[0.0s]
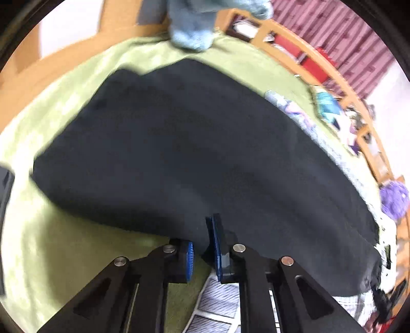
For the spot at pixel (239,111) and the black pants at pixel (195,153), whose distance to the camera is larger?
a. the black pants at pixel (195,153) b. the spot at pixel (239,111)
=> b. the spot at pixel (239,111)
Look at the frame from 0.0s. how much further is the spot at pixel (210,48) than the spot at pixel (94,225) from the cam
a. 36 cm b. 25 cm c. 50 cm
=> b. 25 cm
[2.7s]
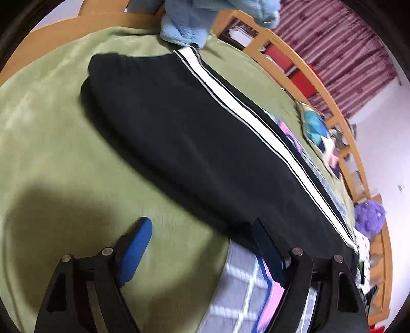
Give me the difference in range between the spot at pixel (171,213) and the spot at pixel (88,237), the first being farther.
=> 4 cm.
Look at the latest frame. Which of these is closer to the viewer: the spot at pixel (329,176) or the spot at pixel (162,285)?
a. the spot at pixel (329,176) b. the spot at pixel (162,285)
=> b. the spot at pixel (162,285)
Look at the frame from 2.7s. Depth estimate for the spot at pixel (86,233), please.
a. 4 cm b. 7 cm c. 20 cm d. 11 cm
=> b. 7 cm
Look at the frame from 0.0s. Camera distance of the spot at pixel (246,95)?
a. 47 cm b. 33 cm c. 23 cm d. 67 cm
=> c. 23 cm
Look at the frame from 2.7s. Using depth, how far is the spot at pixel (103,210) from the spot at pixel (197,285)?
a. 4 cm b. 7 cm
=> b. 7 cm
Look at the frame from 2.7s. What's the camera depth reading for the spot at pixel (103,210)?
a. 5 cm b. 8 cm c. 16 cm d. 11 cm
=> b. 8 cm
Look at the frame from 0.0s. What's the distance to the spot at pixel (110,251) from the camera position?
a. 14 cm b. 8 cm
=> b. 8 cm
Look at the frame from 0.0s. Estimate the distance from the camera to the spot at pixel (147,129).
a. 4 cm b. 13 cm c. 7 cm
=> b. 13 cm
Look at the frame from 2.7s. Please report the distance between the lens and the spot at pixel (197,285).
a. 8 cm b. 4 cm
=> a. 8 cm
